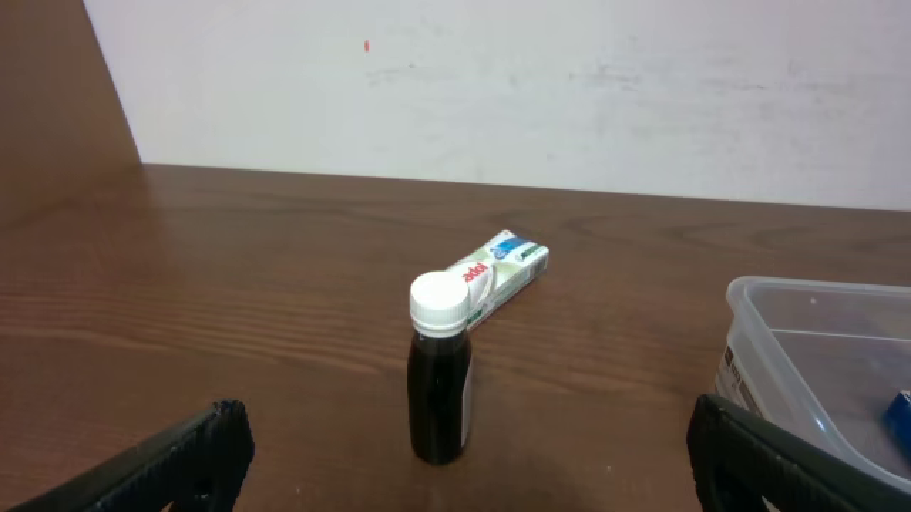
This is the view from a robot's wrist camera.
* **the white cap grasp width (cm):** 2.9
* **the dark bottle physical width (cm):** 3.4
* **measured distance the white cap near (441, 303) to the dark bottle near (441, 346) (cm):** 2.3
